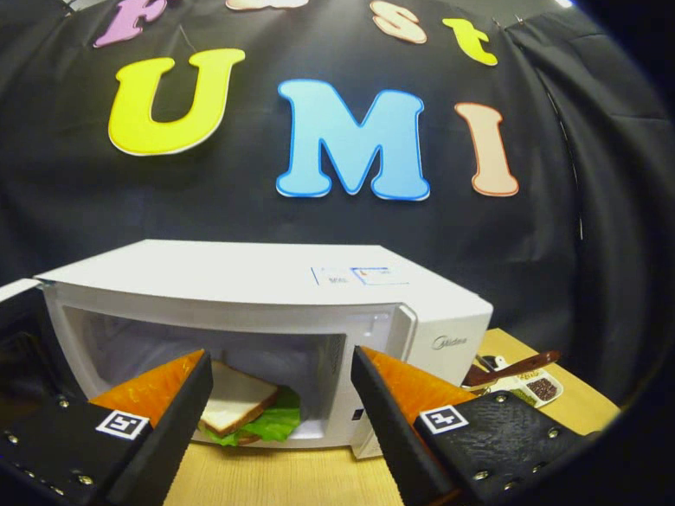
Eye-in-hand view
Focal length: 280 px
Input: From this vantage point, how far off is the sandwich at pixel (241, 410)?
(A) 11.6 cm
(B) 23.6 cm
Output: B
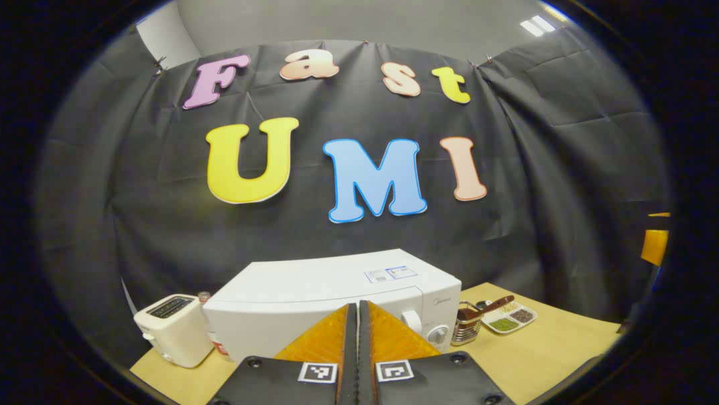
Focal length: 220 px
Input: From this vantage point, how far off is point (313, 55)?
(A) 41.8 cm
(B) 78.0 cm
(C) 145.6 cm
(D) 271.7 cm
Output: B
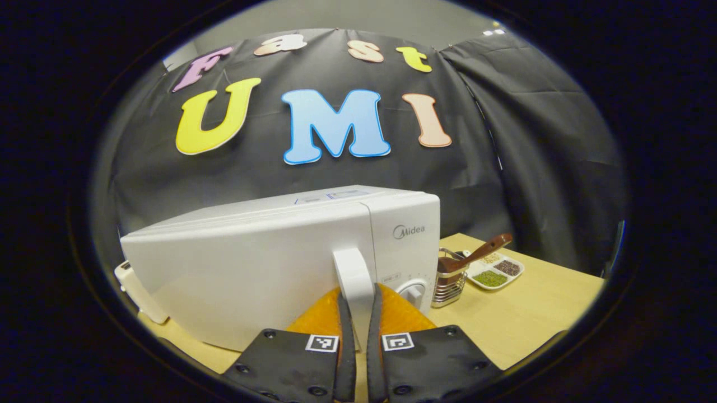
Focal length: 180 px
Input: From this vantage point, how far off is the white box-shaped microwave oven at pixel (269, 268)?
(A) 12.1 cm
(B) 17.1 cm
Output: A
